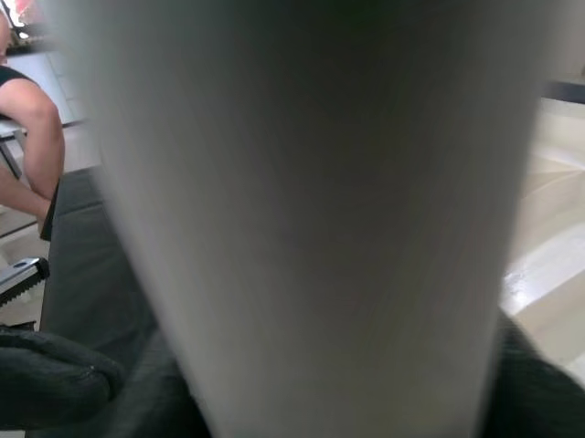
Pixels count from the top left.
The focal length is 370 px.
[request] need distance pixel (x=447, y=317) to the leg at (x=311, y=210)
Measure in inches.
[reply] 1.0 inches.
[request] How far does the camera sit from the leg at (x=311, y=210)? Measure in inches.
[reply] 1.8 inches.
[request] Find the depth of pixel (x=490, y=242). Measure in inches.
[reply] 1.9 inches.
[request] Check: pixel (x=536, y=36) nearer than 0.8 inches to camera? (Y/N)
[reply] N.
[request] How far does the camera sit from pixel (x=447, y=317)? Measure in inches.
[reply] 2.0 inches.
